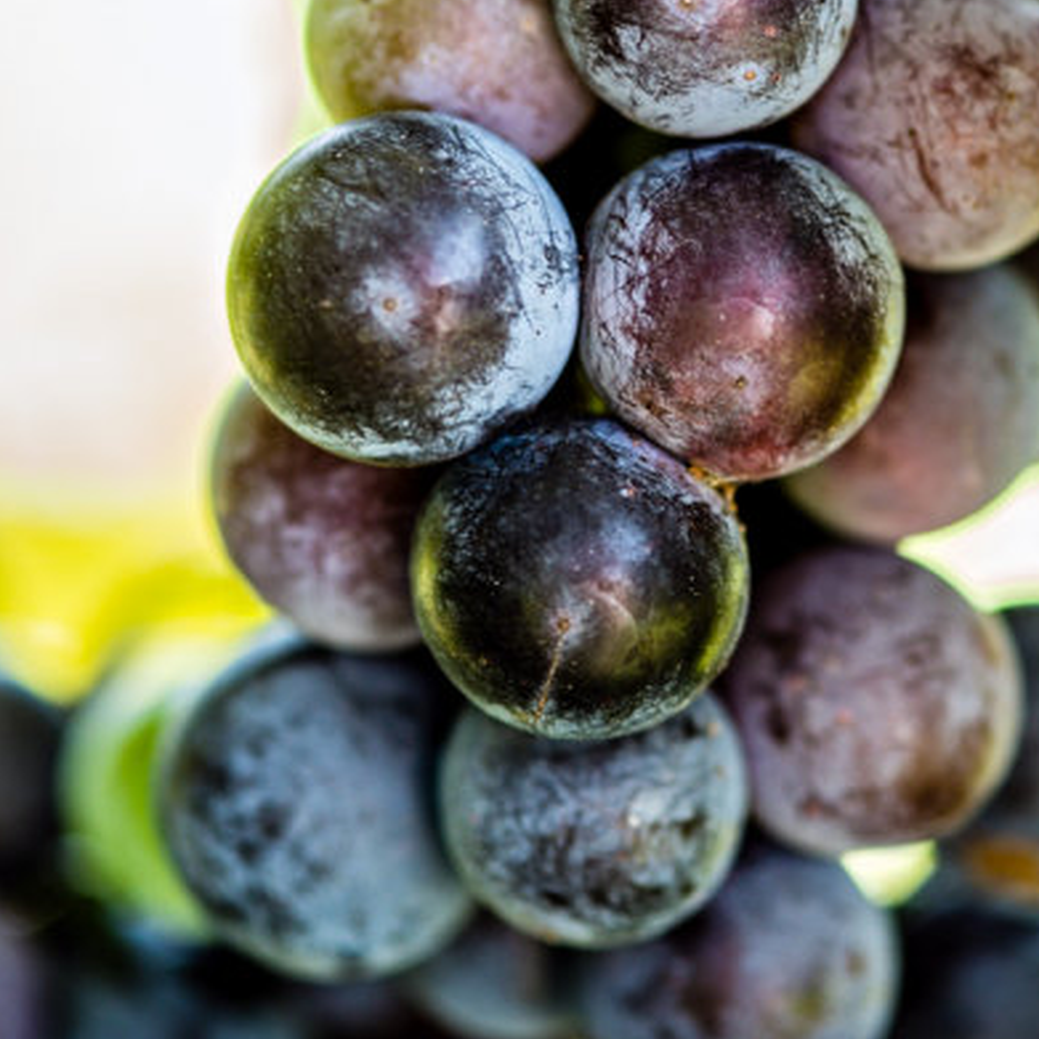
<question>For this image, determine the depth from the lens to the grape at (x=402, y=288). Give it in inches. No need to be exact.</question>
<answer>5 inches</answer>
